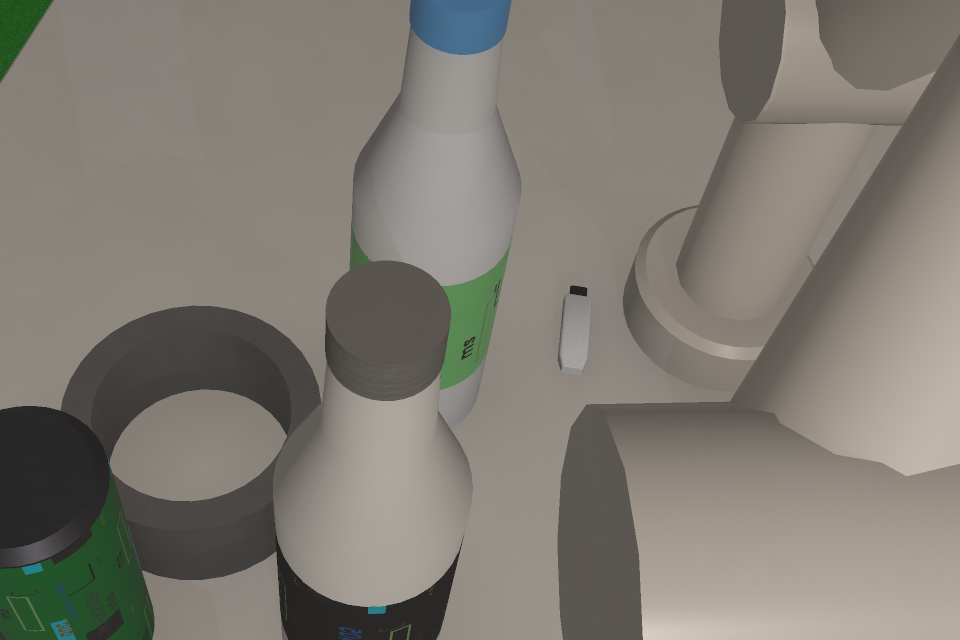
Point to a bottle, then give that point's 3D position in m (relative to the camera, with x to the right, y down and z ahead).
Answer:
(373,470), at (-0.028, 0.040, 0.331)

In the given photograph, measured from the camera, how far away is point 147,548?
471mm

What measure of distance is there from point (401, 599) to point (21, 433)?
12.5 cm

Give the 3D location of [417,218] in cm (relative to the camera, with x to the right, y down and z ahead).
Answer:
(-2.1, -3.4, 41.9)

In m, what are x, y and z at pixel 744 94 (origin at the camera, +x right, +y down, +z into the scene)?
(0.094, -0.080, 0.442)

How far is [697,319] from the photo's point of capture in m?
0.548

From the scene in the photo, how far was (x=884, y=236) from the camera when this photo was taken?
0.730 feet

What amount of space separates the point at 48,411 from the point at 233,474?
14.7 centimetres

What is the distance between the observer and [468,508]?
0.371m

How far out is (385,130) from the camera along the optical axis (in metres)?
0.415

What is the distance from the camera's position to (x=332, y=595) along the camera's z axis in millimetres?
373

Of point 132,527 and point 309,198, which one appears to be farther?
point 309,198

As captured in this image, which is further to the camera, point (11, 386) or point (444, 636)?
point (11, 386)

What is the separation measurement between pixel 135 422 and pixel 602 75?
0.313 m

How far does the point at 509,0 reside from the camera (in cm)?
36.4

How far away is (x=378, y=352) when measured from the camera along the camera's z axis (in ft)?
0.950

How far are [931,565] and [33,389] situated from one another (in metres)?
0.425

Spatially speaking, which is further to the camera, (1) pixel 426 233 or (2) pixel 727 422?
(1) pixel 426 233
